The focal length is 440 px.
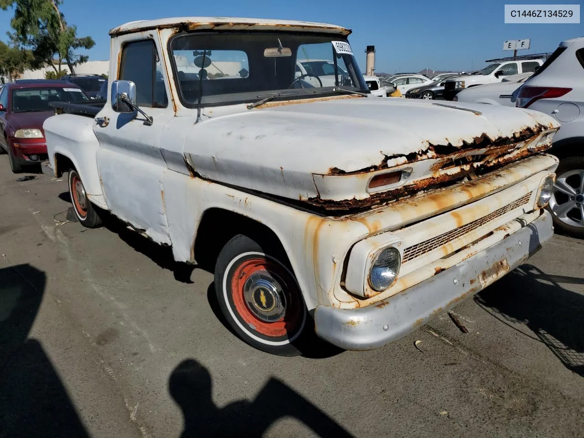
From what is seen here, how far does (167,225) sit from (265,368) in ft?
3.94

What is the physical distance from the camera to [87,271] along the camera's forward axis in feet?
13.6

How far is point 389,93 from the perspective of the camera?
5.23 metres

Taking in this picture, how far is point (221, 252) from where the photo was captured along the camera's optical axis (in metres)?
2.83

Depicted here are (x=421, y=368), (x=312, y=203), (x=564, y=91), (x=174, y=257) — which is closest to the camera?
(x=312, y=203)

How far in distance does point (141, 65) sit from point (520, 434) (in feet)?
11.3

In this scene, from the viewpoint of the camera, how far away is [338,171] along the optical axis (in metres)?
1.89

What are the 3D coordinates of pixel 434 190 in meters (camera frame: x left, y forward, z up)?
(-0.78, 2.41, 0.16)

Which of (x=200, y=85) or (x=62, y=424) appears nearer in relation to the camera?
(x=62, y=424)

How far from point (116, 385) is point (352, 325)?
1529 mm

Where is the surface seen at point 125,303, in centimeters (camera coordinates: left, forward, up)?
(135, 356, -68)

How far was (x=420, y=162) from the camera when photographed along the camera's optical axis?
2.11 metres

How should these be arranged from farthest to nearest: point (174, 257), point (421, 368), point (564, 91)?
point (564, 91) → point (174, 257) → point (421, 368)

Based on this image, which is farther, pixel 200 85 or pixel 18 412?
pixel 200 85

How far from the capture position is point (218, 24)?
3.10m

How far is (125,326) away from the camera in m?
3.22

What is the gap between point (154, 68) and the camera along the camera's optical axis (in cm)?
321

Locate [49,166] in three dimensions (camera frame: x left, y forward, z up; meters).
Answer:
(2.93, 5.29, 0.64)

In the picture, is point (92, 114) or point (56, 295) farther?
point (92, 114)

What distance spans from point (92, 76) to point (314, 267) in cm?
1972

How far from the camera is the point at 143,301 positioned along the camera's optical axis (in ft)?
11.7

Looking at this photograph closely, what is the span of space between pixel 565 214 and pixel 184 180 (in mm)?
3802

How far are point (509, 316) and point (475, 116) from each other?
4.90ft
